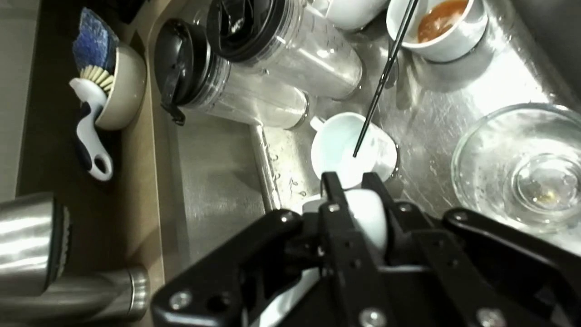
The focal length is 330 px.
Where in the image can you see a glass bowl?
(522,167)

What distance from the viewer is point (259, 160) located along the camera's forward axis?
57.4 centimetres

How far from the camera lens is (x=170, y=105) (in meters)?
0.38

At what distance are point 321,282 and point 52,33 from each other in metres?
0.65

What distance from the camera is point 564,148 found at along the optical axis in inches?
10.43

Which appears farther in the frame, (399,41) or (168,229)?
(168,229)

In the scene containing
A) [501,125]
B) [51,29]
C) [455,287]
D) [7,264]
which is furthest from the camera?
[51,29]

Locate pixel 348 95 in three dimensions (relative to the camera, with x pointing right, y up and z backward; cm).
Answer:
(7.8, 9.5, -46.2)

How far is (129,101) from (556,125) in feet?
1.54

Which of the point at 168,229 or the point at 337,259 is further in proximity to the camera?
the point at 168,229

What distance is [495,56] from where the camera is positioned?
13.80 inches

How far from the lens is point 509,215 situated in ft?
1.01

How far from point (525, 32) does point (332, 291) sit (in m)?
0.37

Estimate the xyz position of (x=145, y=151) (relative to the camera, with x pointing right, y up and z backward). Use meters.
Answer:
(-0.196, 0.017, -0.444)

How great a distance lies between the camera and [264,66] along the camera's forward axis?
33.4 centimetres

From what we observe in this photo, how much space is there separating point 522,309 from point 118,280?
38.0cm

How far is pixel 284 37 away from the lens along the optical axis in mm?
307

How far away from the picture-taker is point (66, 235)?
0.16 meters
